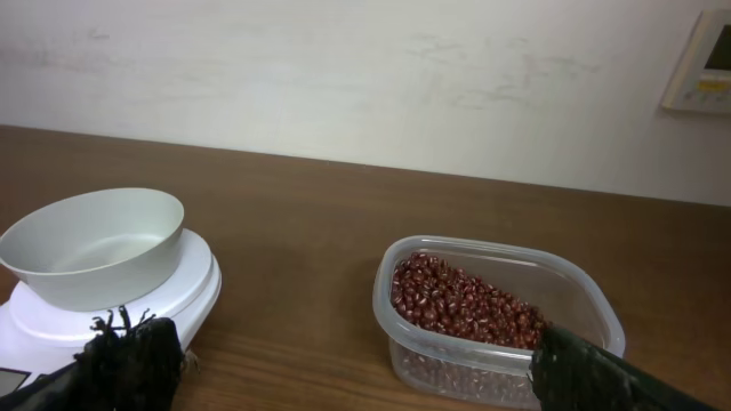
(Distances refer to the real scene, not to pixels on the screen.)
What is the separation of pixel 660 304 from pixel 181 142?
2.392 ft

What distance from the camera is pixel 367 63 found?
0.562m

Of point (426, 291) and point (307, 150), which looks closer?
point (426, 291)

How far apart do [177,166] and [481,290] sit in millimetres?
504

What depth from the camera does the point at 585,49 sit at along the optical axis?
511 mm

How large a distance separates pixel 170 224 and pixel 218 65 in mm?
374

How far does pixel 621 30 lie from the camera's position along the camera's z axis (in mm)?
494

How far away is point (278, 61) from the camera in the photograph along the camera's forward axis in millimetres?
579

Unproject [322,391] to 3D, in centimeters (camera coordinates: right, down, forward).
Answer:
(-2.9, 13.5, 26.6)

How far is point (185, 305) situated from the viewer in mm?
289

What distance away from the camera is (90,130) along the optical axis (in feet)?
2.248

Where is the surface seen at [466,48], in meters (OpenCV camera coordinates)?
(0.150, -0.225, 0.532)

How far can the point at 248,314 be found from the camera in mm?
324

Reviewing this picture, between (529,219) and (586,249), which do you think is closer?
(586,249)

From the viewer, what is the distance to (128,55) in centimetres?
60.9

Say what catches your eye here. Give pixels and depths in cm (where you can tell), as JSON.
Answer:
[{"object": "bowl", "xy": [98, 242], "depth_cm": 32.9}, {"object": "clear plastic tub", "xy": [498, 349]}]

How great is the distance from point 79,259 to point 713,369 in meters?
0.539

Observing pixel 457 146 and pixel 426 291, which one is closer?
pixel 426 291
